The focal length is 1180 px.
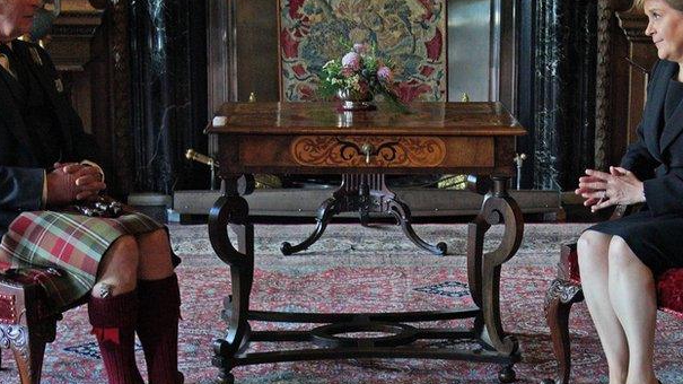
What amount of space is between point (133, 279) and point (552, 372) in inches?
51.5

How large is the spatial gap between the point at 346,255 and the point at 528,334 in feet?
4.47

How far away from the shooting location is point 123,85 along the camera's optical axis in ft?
20.4

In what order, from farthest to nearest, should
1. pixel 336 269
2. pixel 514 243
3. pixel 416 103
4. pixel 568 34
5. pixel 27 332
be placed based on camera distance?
pixel 568 34, pixel 336 269, pixel 416 103, pixel 514 243, pixel 27 332

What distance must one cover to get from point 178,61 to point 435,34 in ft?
5.96

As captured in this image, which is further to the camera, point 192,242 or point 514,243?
point 192,242

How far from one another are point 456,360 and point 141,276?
1024mm

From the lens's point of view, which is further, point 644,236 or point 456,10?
point 456,10

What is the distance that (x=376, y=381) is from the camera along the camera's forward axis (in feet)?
11.1

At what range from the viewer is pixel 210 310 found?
419 centimetres

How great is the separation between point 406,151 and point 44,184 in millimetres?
992

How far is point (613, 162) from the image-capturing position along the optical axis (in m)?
6.39

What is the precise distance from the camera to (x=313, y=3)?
4.89m

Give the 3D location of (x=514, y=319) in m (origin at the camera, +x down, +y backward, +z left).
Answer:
(0.44, -4.04, -0.59)

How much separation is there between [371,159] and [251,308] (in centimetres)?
112

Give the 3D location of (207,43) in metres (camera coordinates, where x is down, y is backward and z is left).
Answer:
(-0.80, -6.35, 0.72)

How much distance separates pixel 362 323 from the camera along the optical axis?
3.67 m

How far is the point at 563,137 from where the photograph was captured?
6.31 metres

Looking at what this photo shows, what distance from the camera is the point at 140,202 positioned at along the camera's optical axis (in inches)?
245

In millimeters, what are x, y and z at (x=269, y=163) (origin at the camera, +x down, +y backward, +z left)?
(-81, -3329, 203)

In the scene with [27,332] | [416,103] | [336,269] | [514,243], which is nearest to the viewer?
[27,332]

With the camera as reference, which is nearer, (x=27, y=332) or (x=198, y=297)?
(x=27, y=332)

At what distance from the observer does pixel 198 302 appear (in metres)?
4.30
